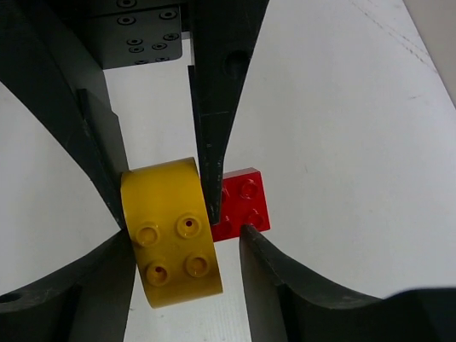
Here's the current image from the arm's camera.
### If the arm carries something sideways from the yellow lego @ (163,200) to the red lego @ (243,194), which direction does it move across the picture, right or left?
right

### If someone pokes the right side of the red lego @ (243,194) from the camera's perspective, does it slide farther or closer with respect to the yellow lego @ (163,200)?
closer

